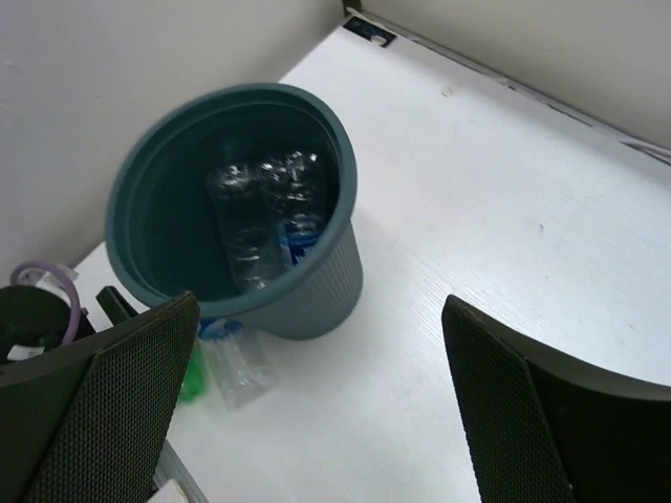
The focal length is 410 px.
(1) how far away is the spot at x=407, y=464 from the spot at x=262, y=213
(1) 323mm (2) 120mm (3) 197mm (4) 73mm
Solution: 1
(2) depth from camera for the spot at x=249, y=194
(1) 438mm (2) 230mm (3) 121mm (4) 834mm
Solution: 1
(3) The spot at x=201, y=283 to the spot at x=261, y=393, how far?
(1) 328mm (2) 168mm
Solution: 2
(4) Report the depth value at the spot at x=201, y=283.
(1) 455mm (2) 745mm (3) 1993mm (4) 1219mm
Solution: 1
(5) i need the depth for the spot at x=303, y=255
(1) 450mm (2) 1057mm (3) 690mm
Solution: 1
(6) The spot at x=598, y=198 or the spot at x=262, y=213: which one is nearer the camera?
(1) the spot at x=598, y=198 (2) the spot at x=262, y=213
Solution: 2
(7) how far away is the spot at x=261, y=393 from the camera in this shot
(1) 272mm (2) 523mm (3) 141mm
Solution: 2
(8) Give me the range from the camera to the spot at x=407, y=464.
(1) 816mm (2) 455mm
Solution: 2
